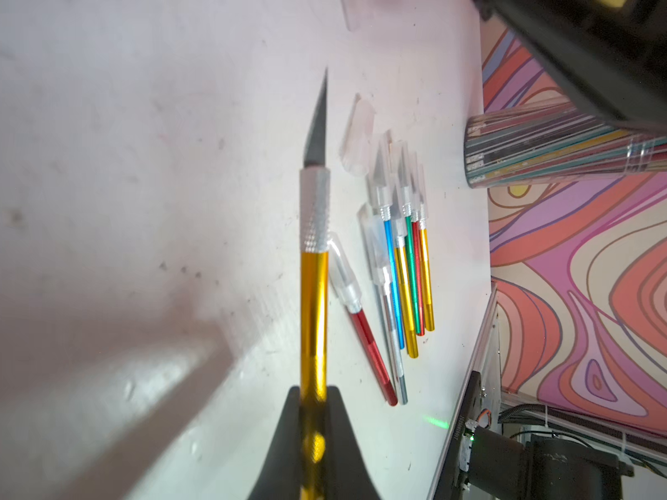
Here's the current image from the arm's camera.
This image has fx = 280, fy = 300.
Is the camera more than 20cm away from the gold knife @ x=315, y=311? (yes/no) no
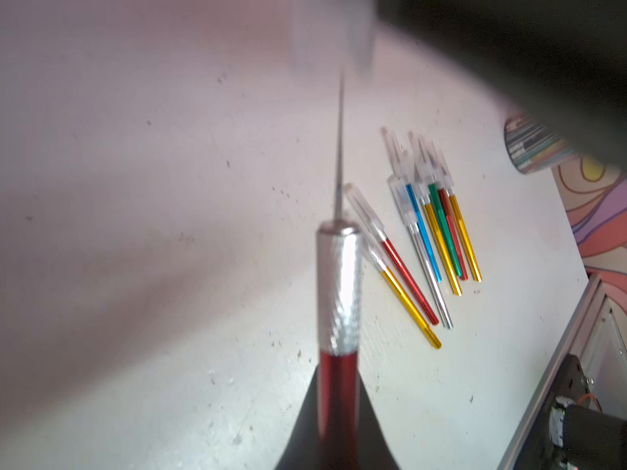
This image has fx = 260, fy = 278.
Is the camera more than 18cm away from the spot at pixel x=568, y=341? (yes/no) yes
